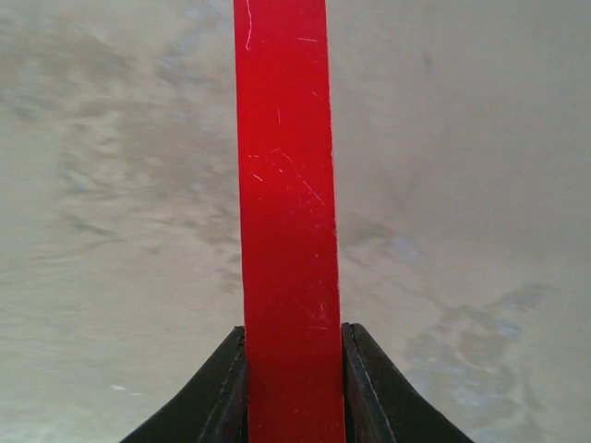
Check which of the surface at (x=335, y=398) and the table near (x=480, y=185) is farther from the camera.
=> The table near (x=480, y=185)
Tell me the distance from the viewpoint to the surface at (x=38, y=205). Write numbers in words.
=> One hundred eighty-two millimetres
The surface at (x=571, y=329) and the table near (x=480, y=185): distance? Write numbers in words.
=> Ninety-nine millimetres
What depth would a depth sensor at the camera report for the surface at (x=479, y=387)? Write numbers in words.
=> Two hundred millimetres
Please estimate how far the surface at (x=124, y=172) lies from the surface at (x=441, y=271). Write numbers in words.
=> One hundred eighty-one millimetres
